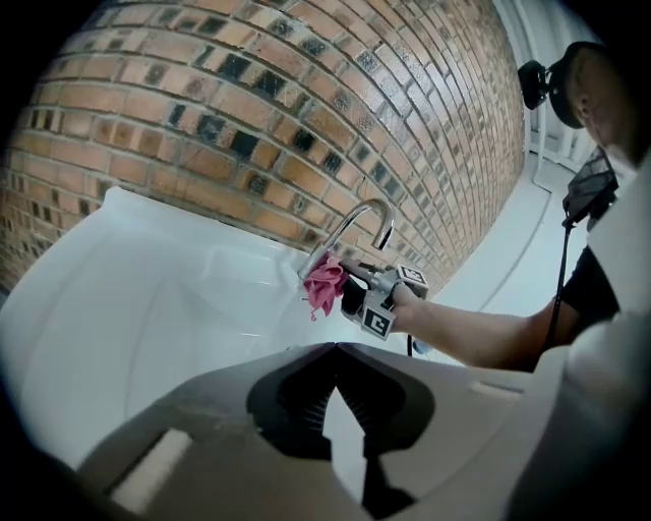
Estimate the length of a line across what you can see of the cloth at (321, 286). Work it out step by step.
True size ≈ 7.8 cm
Opposite edges: (307, 277), (336, 297)
Apparent size = sqrt((336 - 307)^2 + (297 - 277)^2) = 35 px
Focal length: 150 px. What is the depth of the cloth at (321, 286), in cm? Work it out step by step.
Distance = focal length * true size / apparent size = 150 * 7.8 / 35 = 33.4 cm
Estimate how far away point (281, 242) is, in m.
0.39
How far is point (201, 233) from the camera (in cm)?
26.3
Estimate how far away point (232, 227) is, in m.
0.31
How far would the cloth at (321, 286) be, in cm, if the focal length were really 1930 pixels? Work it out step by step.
Distance = focal length * true size / apparent size = 1930 * 7.8 / 35 = 430.1 cm
